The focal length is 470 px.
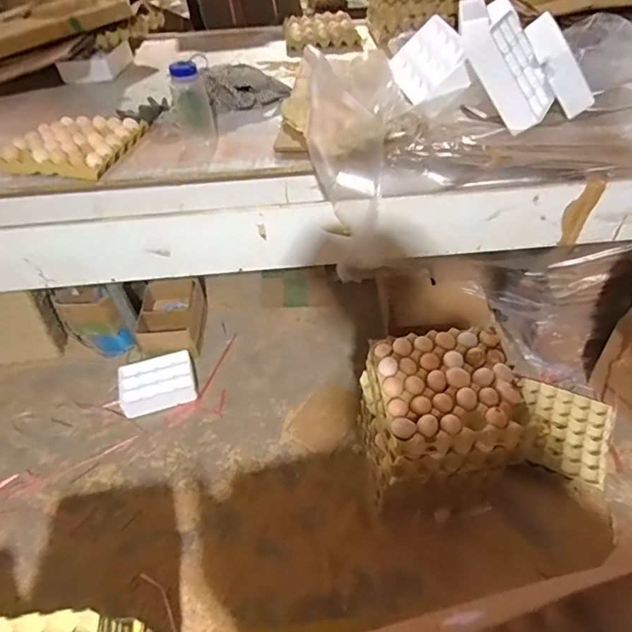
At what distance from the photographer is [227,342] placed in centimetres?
181.8

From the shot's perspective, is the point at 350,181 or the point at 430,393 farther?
the point at 350,181

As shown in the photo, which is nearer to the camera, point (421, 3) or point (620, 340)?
point (620, 340)

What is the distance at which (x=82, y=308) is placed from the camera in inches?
65.88

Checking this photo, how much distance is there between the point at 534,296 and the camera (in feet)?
4.758

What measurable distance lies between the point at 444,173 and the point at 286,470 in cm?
94.4

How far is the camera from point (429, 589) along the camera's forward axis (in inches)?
46.10

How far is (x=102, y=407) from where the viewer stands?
5.273 ft

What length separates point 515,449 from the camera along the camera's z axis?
0.918 m

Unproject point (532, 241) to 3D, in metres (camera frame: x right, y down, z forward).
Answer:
(0.568, -0.195, 1.214)

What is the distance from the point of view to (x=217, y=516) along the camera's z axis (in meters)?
1.323

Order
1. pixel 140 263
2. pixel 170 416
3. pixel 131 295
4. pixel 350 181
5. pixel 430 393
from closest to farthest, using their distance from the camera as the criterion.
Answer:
pixel 430 393 → pixel 350 181 → pixel 140 263 → pixel 170 416 → pixel 131 295

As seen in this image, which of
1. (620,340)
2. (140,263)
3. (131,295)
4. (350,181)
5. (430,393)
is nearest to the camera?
(430,393)

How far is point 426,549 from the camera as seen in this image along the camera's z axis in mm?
1202

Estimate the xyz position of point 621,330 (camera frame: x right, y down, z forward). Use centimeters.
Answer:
(88.3, 4.3, 131.9)

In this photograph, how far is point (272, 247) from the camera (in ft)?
3.969

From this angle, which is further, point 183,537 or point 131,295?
point 131,295

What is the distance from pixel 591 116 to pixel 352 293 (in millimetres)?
1016

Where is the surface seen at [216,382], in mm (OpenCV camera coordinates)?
(-348, 233, 1667)

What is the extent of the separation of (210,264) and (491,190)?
2.375 ft

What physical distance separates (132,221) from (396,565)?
1094mm

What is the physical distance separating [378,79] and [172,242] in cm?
68.0

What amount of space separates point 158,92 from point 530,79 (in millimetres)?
1118
